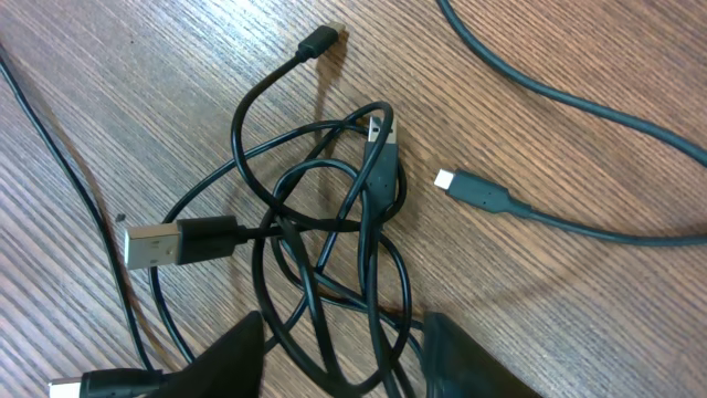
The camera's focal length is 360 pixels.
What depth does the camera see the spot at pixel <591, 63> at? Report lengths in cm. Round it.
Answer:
15 cm
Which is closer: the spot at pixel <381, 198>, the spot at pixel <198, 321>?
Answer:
the spot at pixel <381, 198>
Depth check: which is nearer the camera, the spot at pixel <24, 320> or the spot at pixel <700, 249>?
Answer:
the spot at pixel <700, 249>
